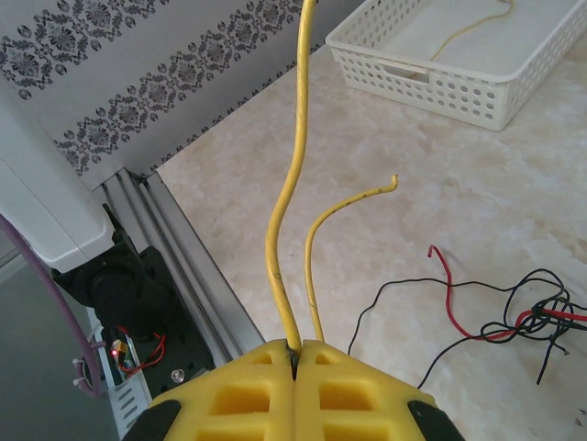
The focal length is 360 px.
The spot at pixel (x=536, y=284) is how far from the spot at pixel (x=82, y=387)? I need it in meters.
0.48 m.
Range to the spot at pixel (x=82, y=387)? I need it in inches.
16 in.
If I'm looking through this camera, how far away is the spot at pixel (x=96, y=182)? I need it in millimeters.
619 mm.
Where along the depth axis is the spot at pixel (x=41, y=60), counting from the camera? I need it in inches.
19 in.
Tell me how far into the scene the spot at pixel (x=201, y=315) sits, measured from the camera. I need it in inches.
16 in.
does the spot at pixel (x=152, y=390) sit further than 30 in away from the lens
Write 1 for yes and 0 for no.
0
